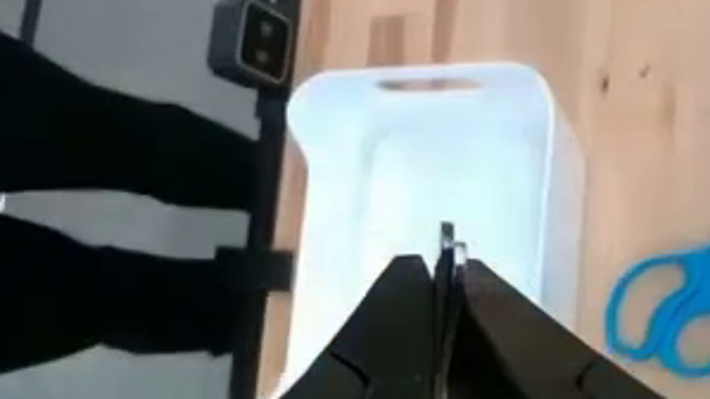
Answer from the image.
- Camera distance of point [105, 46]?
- about 186.4 cm
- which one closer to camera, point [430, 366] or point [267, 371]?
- point [430, 366]
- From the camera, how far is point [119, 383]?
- about 173.0 cm
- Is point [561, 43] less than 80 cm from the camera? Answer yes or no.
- yes
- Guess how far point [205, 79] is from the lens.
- about 167.3 cm
